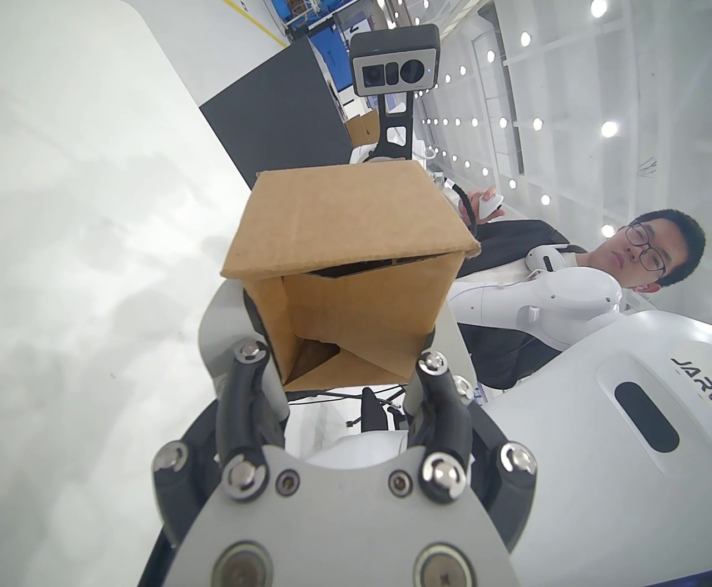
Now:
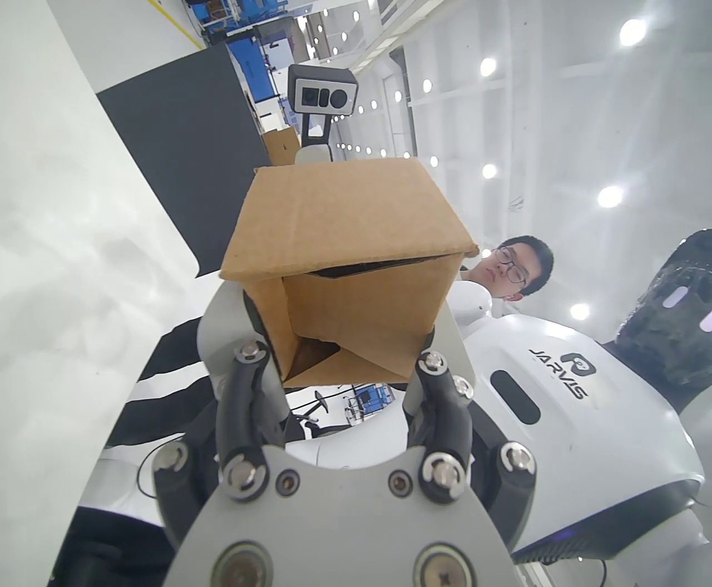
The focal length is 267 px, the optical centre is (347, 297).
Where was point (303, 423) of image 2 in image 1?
[386, 408]
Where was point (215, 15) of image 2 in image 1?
[296, 11]
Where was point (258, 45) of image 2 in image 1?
[339, 32]
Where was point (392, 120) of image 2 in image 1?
[485, 84]
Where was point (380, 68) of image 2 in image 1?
[468, 29]
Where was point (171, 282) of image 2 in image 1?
hidden
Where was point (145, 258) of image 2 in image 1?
hidden
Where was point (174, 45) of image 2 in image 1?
[261, 48]
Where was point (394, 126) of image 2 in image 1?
[487, 90]
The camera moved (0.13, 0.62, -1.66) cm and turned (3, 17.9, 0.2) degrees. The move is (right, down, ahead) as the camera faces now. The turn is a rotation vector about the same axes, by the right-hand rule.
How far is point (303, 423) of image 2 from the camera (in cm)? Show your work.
In image 1: (386, 408)
Lens distortion: small
Corrected for the turn = (386, 408) rotated by (-3, -17.9, -0.2) degrees = (302, 425)
Parallax in y = 425 - 423 = 2 px, too small to triangulate
Depth by eye: about 195.3 cm
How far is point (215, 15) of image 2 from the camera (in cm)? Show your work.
In image 1: (296, 11)
Lens distortion: too large to triangulate
Depth by eye: about 409.4 cm
